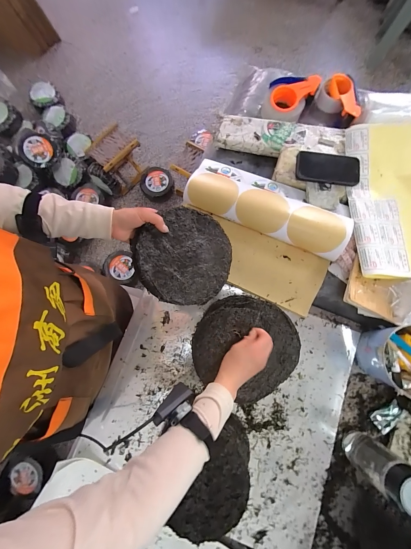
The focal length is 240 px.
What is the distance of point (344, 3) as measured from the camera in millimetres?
1678

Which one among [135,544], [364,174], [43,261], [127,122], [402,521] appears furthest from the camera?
[127,122]

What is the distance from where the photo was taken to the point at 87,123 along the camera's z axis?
1.714 m

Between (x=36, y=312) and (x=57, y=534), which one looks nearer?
(x=57, y=534)

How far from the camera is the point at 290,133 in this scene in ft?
2.233

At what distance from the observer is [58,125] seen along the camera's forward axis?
5.247 ft

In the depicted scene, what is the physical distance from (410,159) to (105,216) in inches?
29.41

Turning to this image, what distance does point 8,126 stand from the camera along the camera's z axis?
5.096ft

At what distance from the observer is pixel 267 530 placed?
549 millimetres

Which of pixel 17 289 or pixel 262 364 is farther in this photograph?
pixel 262 364

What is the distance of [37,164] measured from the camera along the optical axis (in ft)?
4.501

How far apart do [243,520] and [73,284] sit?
2.170ft

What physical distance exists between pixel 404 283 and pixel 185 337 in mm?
559

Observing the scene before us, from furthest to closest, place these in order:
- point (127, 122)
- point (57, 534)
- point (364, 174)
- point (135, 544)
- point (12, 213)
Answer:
1. point (127, 122)
2. point (364, 174)
3. point (12, 213)
4. point (135, 544)
5. point (57, 534)

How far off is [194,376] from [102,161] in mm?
1270

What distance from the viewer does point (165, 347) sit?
634 mm

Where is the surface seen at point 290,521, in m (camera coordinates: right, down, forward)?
(0.195, 0.568, 0.549)

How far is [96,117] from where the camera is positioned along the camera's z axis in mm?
1684

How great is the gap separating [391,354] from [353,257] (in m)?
0.239

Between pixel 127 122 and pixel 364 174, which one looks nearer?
pixel 364 174

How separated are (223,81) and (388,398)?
6.950ft

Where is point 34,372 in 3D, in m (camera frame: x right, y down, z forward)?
(-0.191, 0.109, 0.267)

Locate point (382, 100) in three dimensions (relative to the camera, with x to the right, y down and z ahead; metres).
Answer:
(0.498, -0.489, 0.672)
